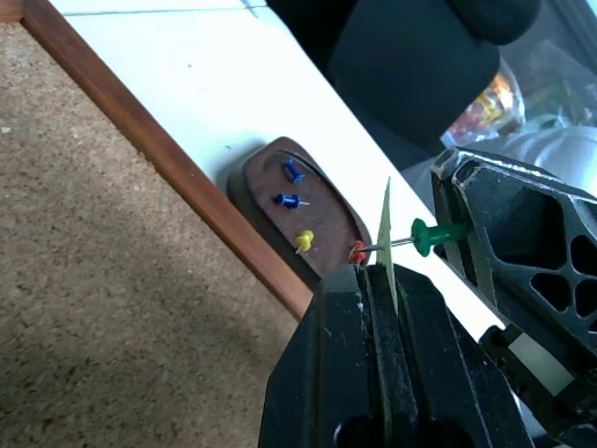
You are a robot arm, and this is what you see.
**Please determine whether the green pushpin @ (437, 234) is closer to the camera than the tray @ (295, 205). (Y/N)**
Y

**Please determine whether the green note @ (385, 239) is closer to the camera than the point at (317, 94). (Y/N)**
Y

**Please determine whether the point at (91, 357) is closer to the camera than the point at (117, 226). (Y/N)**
Y

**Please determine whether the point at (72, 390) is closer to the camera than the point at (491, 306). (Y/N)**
N

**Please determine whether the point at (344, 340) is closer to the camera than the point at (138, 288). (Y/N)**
Y

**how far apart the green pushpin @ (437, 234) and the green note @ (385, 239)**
Close to 0.5 inches.

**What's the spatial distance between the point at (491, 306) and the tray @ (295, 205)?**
I'd say 6.7 inches.

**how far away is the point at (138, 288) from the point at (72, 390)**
Roughly 1.5 inches.

